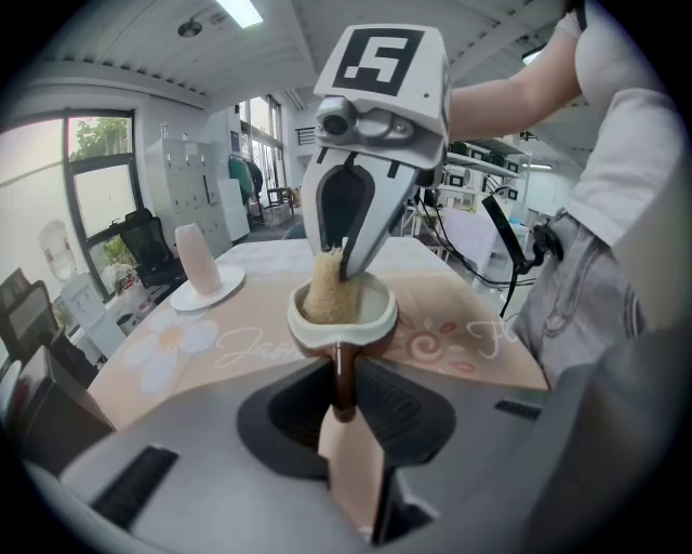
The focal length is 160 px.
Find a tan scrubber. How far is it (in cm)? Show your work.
Position in the image: (330, 303)
Endpoints: (310, 284), (359, 289)
Apparent size = sqrt((359 - 310)^2 + (289 - 284)^2) = 49 px
Actual size ≈ 4.3 cm
Distance = focal length * actual size / apparent size = 160 * 4.3 / 49 = 14.0 cm
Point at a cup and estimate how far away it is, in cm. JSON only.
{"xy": [198, 262], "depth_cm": 22.8}
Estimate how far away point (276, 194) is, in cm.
344.0
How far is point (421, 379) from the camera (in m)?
0.067
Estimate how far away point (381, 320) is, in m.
0.110
